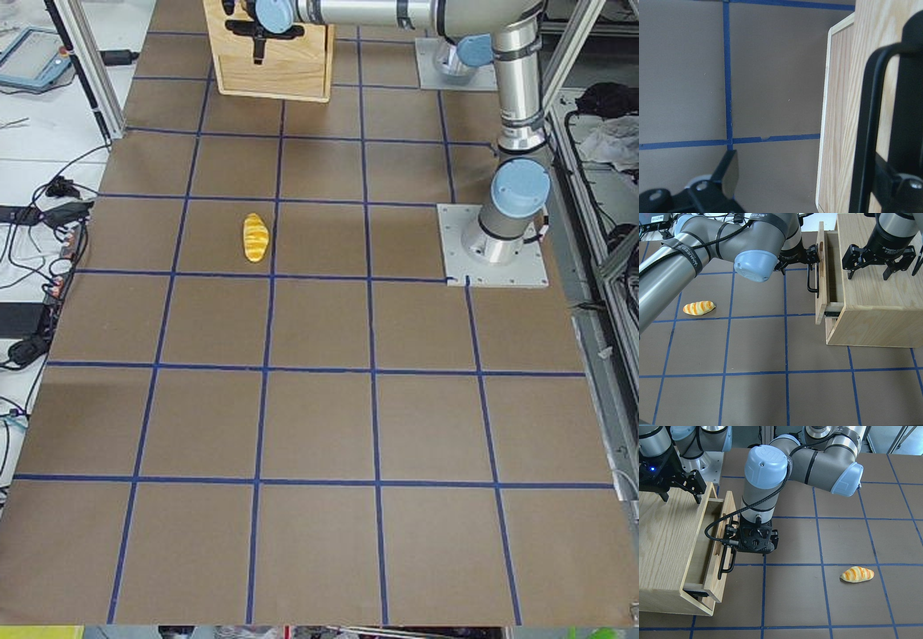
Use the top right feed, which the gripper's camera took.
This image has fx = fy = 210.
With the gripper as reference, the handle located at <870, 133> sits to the right.
